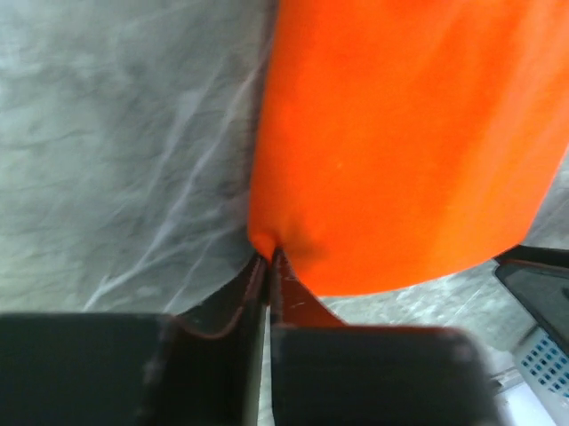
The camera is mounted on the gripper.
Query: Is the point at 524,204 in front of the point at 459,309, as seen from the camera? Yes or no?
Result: yes
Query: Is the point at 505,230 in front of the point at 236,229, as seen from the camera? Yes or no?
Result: no
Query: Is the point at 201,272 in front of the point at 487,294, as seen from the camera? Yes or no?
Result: yes
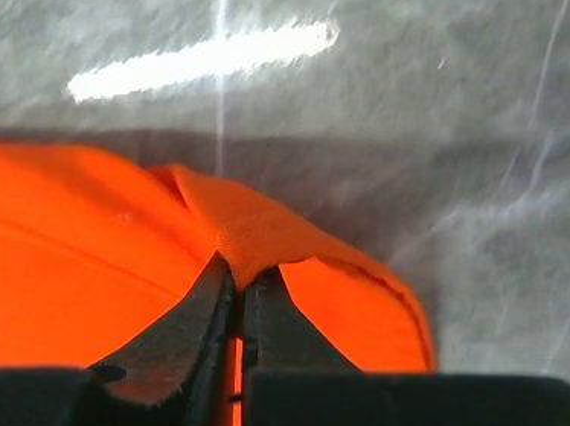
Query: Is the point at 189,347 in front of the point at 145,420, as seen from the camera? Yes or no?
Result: no
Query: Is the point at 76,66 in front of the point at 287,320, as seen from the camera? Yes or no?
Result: no
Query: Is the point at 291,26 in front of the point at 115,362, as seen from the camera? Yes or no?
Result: no
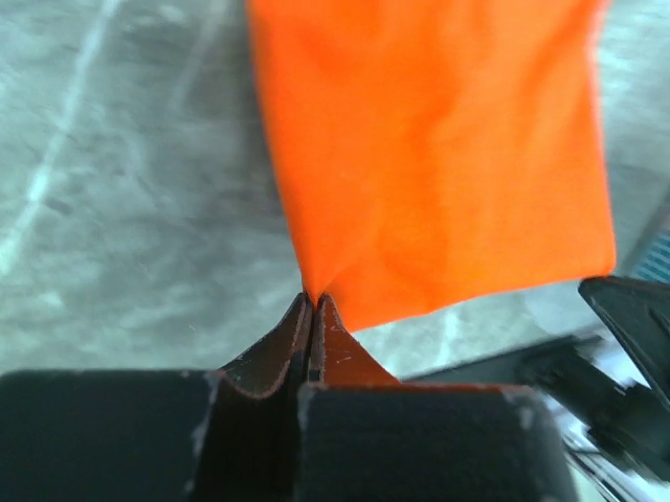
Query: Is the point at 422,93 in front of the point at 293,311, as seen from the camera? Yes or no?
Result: no
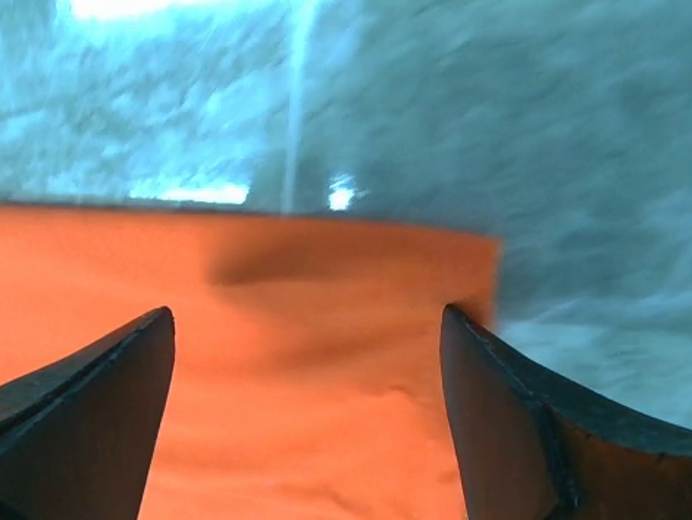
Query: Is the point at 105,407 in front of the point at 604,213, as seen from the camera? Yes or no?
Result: yes
